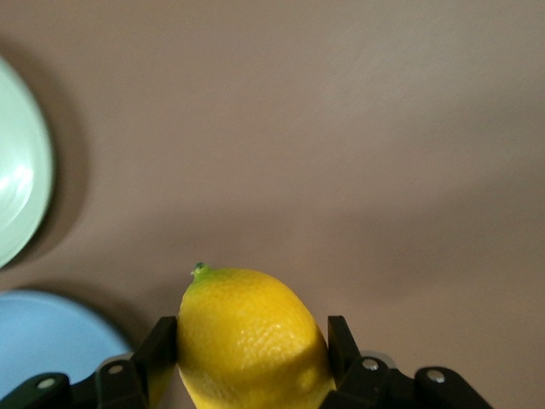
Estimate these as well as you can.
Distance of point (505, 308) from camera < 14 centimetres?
no

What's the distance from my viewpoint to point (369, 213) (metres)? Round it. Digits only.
0.27

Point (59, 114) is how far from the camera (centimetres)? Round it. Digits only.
26

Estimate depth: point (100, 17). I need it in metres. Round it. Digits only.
0.25

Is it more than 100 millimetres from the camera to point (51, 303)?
yes

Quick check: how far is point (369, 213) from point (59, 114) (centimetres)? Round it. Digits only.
26

